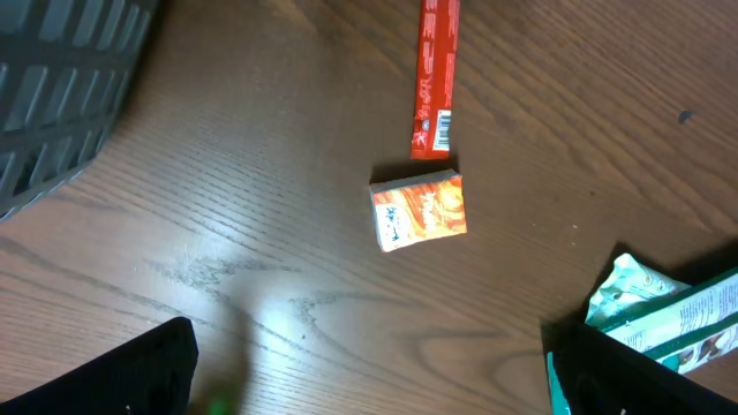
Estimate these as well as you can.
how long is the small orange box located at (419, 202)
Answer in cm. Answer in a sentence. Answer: The true length of the small orange box located at (419, 202), not its pixel size, is 7.3 centimetres.
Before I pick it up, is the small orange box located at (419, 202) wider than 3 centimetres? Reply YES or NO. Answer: YES
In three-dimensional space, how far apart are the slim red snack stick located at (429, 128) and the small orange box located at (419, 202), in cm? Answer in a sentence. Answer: The distance separating the slim red snack stick located at (429, 128) and the small orange box located at (419, 202) is roughly 6.1 centimetres.
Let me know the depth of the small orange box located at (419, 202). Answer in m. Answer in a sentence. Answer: The small orange box located at (419, 202) sits 0.295 metres from the camera.
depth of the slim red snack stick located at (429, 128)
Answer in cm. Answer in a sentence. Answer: From the viewpoint of this photo, the slim red snack stick located at (429, 128) is 30.2 centimetres away.
